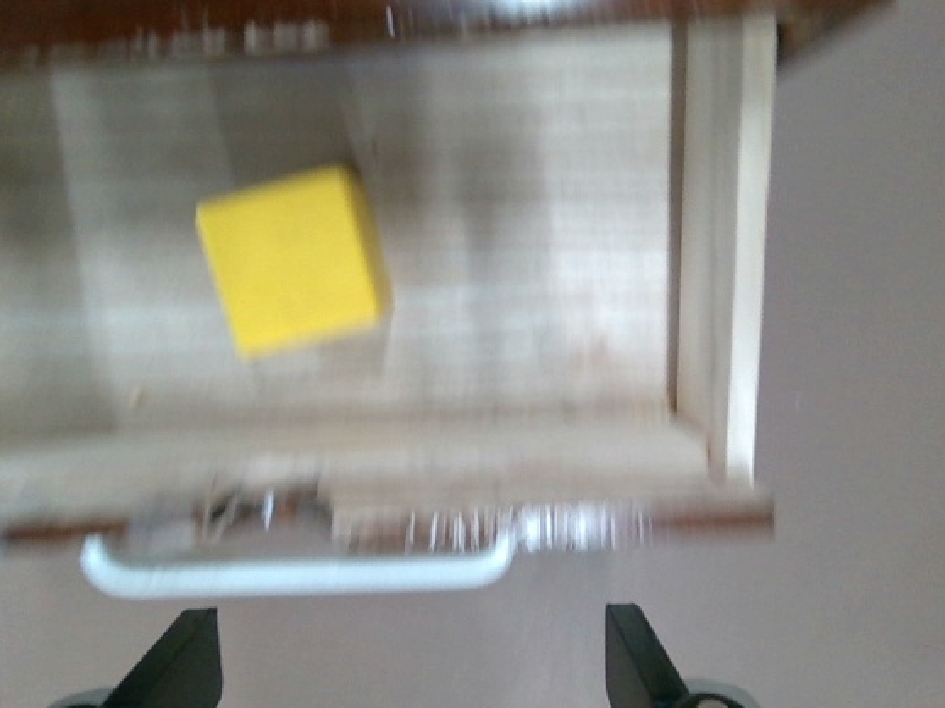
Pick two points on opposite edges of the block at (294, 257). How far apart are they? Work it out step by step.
Physical span ≈ 5.2 cm
Edge pixels: (273, 182), (319, 343)
Apparent span = √((319 − 273)² + (343 − 182)²) = 167 px
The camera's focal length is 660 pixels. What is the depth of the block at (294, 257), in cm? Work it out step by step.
Distance = focal length × physical span ÷ apparent span = 660 × 5.2 ÷ 167 = 20.6 cm
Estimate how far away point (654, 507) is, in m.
0.211
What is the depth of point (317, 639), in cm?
41.4
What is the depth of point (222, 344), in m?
0.266
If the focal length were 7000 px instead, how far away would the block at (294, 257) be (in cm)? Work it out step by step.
Distance = focal length × physical span ÷ apparent span = 7000 × 5.2 ÷ 167 = 218.0 cm
